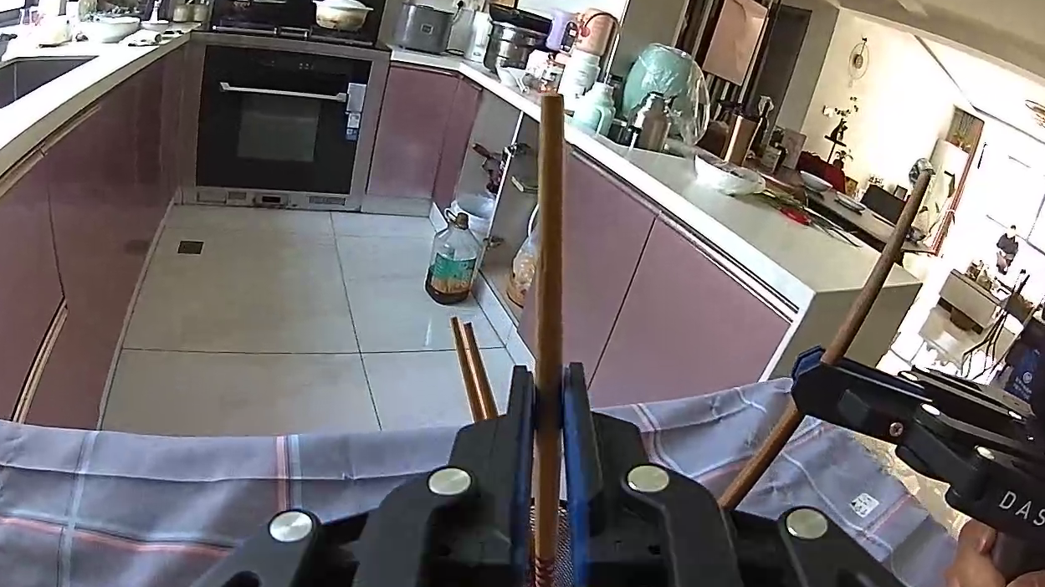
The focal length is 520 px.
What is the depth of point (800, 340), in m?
0.822
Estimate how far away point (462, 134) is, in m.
2.328
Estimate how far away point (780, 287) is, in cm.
83.0
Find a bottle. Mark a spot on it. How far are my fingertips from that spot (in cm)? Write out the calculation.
Where the fingertips would meet: pixel (542, 382), depth ≈ 13.1 cm
Bottle: pixel (453, 261), depth ≈ 188.4 cm
Ahead = object depth - fingertip depth = 188.4 - 13.1 = 175.3 cm
Right of the fingertips ≈ -33.1 cm
Down from the fingertips ≈ 1.3 cm
Distance = sqrt(ahead^2 + right^2 + down^2) = sqrt(175.3^2 + (-33.1)^2 + 1.3^2) = 178.4 cm
